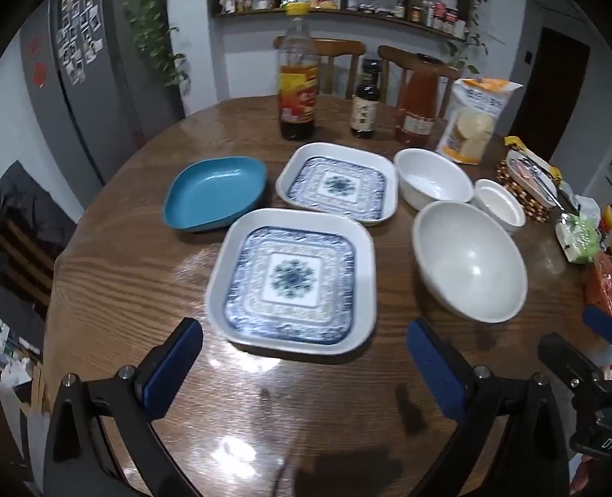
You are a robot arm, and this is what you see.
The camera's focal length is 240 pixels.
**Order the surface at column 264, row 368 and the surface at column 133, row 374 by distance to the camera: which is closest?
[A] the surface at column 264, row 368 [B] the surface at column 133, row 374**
B

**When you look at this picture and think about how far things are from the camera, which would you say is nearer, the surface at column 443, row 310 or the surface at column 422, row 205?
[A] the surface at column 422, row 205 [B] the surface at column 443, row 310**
B

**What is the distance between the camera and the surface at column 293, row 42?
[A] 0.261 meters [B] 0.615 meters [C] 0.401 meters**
A

